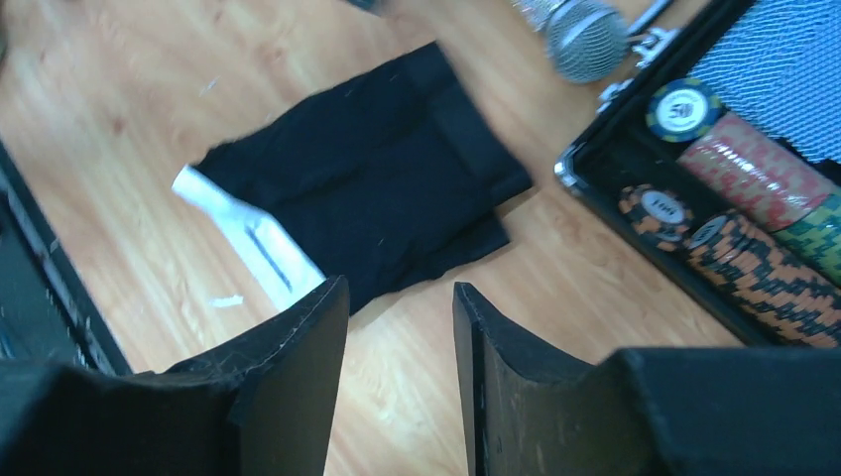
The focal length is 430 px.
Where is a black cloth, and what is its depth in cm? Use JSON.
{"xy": [381, 171], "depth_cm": 32.3}
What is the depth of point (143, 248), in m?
0.384
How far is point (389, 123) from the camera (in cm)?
31.9
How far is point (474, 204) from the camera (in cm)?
30.2
